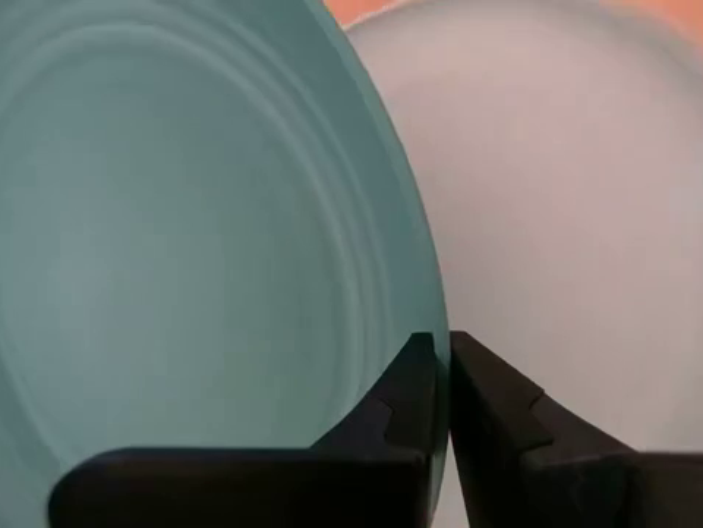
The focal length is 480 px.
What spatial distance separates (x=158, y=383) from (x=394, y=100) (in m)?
0.161

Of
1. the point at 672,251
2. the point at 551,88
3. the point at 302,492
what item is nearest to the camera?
the point at 302,492

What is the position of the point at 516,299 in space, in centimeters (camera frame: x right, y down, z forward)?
(6.9, 1.5, 19.2)

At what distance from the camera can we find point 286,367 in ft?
0.458

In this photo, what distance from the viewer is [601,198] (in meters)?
0.186

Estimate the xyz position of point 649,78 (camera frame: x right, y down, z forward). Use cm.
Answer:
(12.4, -7.7, 18.7)

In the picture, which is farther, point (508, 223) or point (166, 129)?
point (508, 223)

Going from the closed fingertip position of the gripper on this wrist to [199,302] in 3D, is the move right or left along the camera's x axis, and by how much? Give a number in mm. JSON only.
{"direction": "left", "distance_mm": 65}

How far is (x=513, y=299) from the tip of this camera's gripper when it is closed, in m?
0.097

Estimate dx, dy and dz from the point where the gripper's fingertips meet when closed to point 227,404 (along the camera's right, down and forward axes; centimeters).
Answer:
(-5.7, 2.2, 3.9)

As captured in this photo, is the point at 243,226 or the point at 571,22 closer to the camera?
the point at 243,226

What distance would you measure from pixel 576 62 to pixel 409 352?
17.3 centimetres

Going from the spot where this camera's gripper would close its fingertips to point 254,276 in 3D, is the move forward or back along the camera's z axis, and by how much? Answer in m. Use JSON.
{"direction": "forward", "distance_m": 0.032}

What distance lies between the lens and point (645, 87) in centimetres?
18.7

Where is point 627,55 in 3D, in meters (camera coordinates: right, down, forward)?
(0.118, -0.089, 0.192)

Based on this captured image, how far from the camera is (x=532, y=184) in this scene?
0.198 m

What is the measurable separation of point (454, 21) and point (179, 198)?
0.521 ft

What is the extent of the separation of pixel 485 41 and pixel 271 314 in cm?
16.4

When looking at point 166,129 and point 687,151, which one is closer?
point 166,129

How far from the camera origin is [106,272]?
6.28 inches

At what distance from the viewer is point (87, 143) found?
0.510ft

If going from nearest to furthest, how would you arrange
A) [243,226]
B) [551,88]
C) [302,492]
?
[302,492] → [243,226] → [551,88]

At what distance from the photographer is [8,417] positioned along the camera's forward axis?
0.604 feet

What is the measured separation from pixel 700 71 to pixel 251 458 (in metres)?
0.229

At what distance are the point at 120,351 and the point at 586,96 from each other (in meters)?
0.206

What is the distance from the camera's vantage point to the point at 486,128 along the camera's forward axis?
20.9 cm

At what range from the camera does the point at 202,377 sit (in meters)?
0.150
